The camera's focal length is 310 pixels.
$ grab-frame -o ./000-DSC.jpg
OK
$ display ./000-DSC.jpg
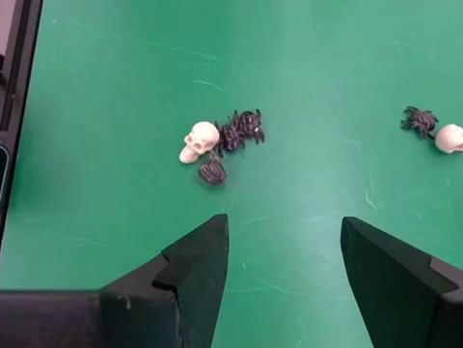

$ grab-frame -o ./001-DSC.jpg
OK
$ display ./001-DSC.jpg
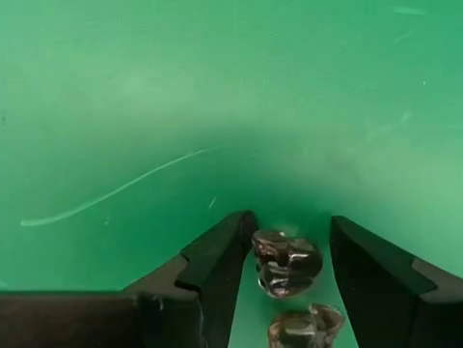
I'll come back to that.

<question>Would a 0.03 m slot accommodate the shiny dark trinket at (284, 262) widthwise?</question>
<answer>yes</answer>
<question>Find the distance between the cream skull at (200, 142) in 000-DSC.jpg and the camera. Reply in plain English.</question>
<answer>The cream skull at (200, 142) in 000-DSC.jpg sits about 0.229 m away.</answer>
